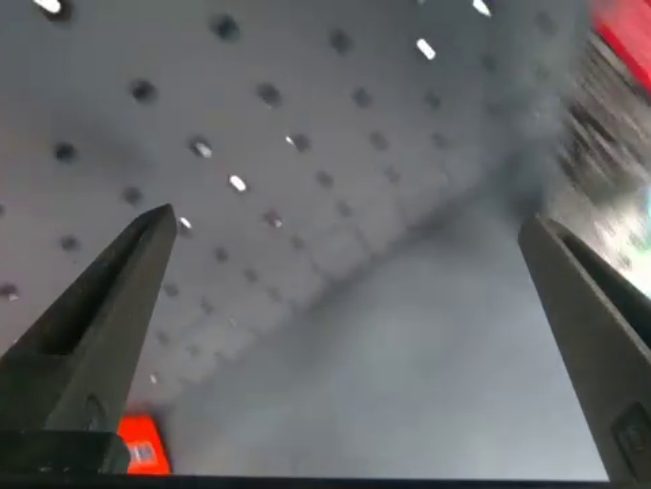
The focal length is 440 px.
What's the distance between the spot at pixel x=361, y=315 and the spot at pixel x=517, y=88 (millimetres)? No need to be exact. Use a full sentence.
The 3D distance between the spot at pixel x=361, y=315 and the spot at pixel x=517, y=88 comes to 132 mm.
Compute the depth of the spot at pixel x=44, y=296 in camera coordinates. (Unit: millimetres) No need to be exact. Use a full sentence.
Judging by eye, the spot at pixel x=44, y=296 is 143 mm from the camera.
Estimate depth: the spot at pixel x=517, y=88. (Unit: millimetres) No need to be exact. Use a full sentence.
Relative to the camera, the spot at pixel x=517, y=88 sits at a depth of 192 mm.
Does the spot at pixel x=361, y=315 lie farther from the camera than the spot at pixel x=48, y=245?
Yes.
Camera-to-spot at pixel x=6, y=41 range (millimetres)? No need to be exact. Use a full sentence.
The depth of the spot at pixel x=6, y=41 is 86 mm.
